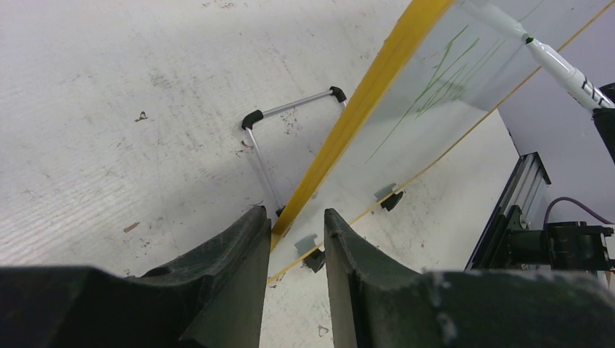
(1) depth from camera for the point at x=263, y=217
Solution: It's about 5.1 in away.
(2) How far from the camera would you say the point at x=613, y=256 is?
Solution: The camera is 18.7 in from the point at x=613, y=256.
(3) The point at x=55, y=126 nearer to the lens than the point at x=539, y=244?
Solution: Yep.
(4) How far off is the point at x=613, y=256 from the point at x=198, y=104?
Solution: About 24.8 in, straight-line.
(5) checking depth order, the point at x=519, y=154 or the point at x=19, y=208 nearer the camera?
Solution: Going with the point at x=19, y=208.
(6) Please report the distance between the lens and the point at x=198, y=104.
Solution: 11.5 in or so.
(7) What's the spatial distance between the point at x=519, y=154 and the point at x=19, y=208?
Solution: Looks like 36.9 in.
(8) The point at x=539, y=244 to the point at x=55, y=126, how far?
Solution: I get 27.0 in.
